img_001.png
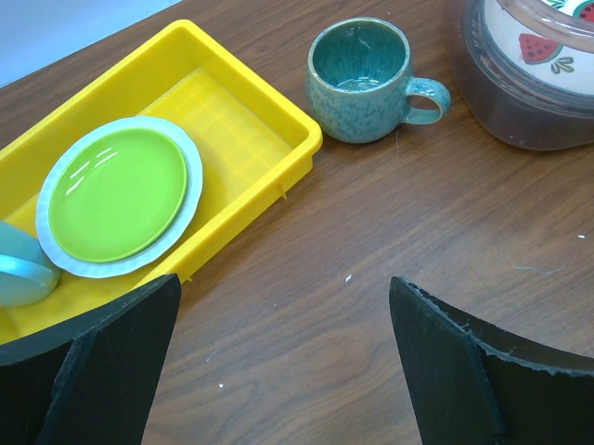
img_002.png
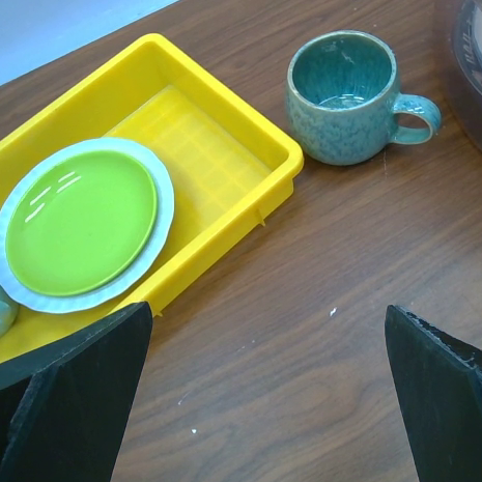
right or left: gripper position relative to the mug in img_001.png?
right
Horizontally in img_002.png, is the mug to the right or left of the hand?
right
